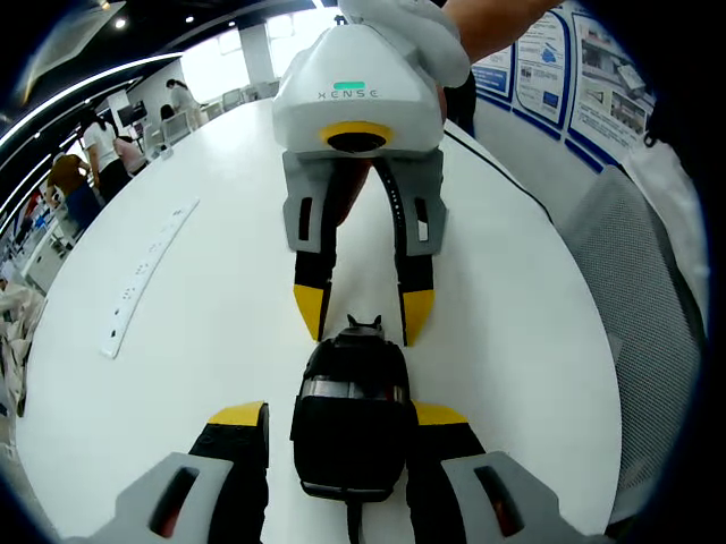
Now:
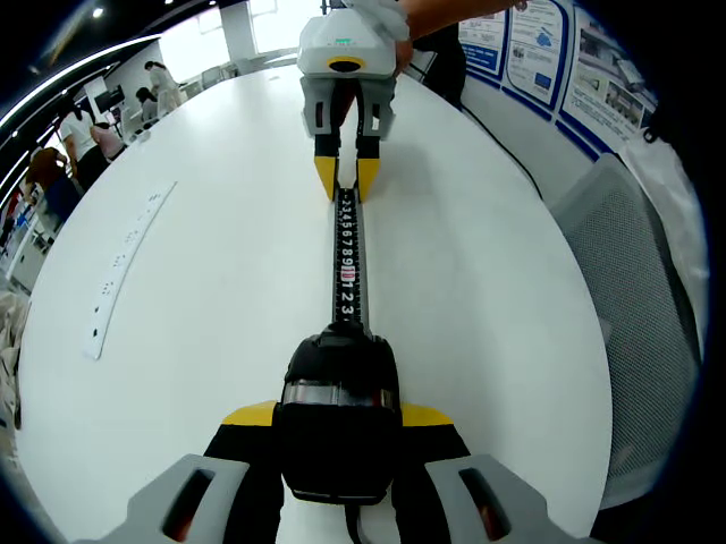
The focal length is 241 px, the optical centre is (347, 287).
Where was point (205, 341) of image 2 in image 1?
[226, 347]
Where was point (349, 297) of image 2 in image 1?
moved
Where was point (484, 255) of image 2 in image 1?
[493, 271]
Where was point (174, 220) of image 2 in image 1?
[197, 235]
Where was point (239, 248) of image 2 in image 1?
[262, 263]
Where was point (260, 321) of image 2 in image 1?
[280, 330]
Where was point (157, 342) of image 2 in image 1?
[177, 346]
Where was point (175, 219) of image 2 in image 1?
[198, 234]
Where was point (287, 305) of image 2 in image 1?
hidden
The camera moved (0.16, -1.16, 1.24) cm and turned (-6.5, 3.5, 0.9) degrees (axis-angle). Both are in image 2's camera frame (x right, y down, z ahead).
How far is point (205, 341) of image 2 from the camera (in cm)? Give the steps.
Same point in image 1: (226, 347)
Lens distortion: too large to triangulate
Depth by eye ≈ 16.6 cm
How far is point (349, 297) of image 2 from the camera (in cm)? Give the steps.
Same point in image 1: it moved, so can't triangulate
Depth by eye ≈ 17.3 cm
